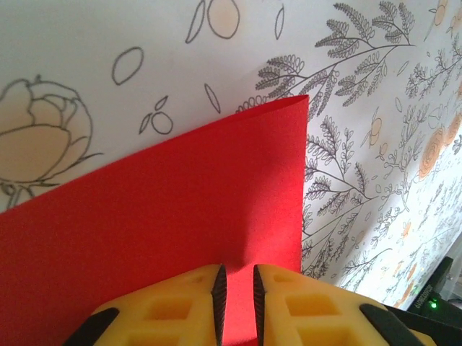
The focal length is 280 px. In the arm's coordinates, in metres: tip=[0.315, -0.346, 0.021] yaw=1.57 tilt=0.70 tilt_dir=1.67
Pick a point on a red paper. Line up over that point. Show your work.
Red paper: at (212, 194)
Going straight down, the gripper lands at: (236, 274)
Offset right in the picture: about -0.009 m
Offset up in the picture: about 0.033 m
Picture right, in the arm's axes = (cos(yaw), sin(yaw)) = (cos(1.57), sin(1.57)) = (0.001, 1.000)
Picture up, in the arm's axes = (-sin(yaw), cos(yaw)) = (-1.000, 0.001)
Move = offset right * picture right + offset up * picture up = -0.009 * (0.001, 1.000) + 0.033 * (-1.000, 0.001) = (-0.033, -0.009) m
New position = tip + move = (0.315, -0.346) + (-0.033, -0.009) = (0.282, -0.355) m
Length of the move = sqrt((-0.033)^2 + (-0.009)^2) = 0.034 m
Lined up to begin with (within 0.02 m)? 0.034 >= 0.02, so no
